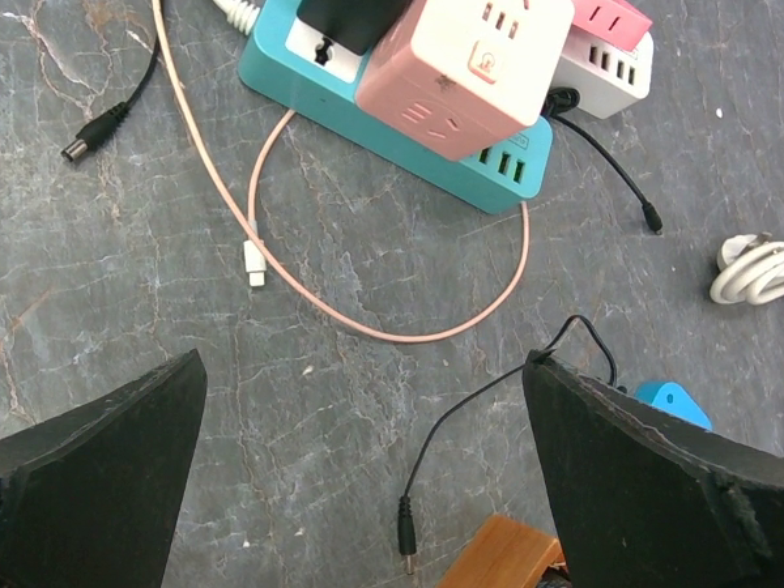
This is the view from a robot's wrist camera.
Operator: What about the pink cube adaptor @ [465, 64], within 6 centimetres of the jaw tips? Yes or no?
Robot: No.
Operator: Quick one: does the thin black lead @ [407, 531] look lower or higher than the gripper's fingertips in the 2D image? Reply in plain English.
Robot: In the 2D image, the thin black lead @ [407, 531] appears lower than the gripper's fingertips.
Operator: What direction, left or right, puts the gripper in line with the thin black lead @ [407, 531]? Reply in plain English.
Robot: Relative to the gripper, the thin black lead @ [407, 531] is on the right.
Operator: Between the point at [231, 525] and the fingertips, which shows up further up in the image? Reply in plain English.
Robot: The fingertips are further up in the image.
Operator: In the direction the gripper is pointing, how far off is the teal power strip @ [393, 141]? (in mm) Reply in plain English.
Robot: The teal power strip @ [393, 141] lies ahead of the gripper tips, along the gripper axis, by 148 millimetres.
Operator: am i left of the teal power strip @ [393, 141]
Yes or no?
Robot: Yes.
